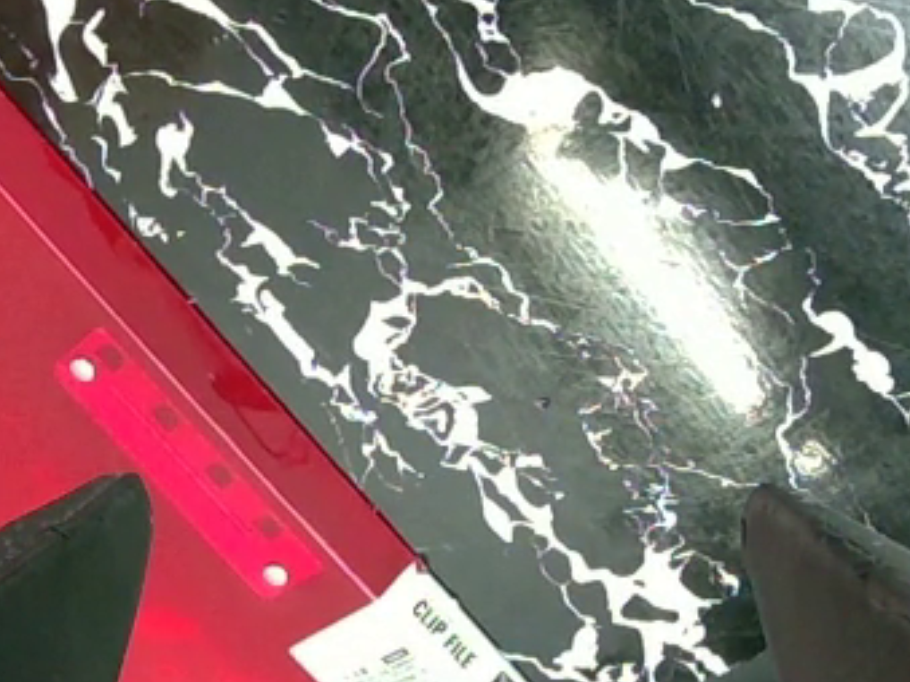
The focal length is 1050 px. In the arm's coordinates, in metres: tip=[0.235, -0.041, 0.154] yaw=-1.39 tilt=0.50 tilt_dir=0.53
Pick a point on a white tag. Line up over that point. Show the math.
White tag: at (412, 667)
Spot straight below the gripper: (551, 237)
Error right in the picture ≈ -0.037 m
Error up in the picture ≈ -0.141 m
Picture right, in the arm's axes = (cos(yaw), sin(yaw)) = (cos(-1.39), sin(-1.39)) = (0.180, -0.984)
Picture up, in the arm's axes = (-sin(yaw), cos(yaw)) = (0.984, 0.180)
Move = error right × picture right + error up × picture up = -0.037 × (0.180, -0.984) + (-0.141) × (0.984, 0.180) = (-0.145, 0.011) m
Target = tip + move = (0.235, -0.041) + (-0.145, 0.011) = (0.090, -0.030) m
Distance to move = √((-0.145)² + 0.011²) = 0.145 m
Lined up before moving (within 0.02 m)? 0.145 ≥ 0.02, so no
